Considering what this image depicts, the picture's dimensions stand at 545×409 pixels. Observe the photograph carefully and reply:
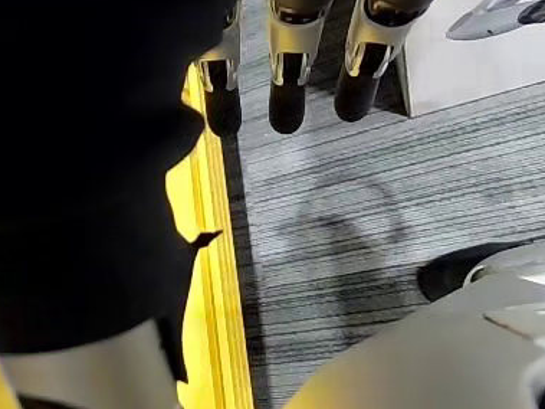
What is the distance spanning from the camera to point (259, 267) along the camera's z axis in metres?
0.628

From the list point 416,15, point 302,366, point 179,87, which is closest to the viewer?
point 179,87

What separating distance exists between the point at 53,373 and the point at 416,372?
0.057m

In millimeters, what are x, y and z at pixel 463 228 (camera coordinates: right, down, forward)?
(230, 29, 531)

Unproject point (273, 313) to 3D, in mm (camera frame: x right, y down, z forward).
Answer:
(1, 154, 614)

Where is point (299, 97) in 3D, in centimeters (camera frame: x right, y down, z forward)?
(1.0, -3.9, 15.6)

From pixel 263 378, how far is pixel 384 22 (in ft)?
1.905

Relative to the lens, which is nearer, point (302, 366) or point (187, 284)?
point (187, 284)

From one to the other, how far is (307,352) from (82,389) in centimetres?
56.3

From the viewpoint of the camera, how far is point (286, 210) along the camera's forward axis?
62.0 cm

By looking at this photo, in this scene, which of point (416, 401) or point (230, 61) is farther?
point (230, 61)

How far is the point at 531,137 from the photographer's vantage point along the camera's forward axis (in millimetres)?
517

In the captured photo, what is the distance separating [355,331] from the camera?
571 millimetres

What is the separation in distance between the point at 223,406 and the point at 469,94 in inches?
17.46

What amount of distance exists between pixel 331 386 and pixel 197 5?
0.217ft

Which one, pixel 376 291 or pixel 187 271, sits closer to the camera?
pixel 187 271

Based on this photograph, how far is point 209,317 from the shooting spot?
1.418ft

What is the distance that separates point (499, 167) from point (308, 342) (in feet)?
1.073

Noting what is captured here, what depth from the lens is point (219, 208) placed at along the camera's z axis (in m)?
0.473

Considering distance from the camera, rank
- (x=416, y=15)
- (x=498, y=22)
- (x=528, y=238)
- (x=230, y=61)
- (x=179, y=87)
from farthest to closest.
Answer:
(x=528, y=238) → (x=498, y=22) → (x=230, y=61) → (x=416, y=15) → (x=179, y=87)

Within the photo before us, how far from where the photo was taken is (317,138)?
2.008 feet

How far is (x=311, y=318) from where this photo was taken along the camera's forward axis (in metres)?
0.594

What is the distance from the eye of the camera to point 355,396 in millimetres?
74
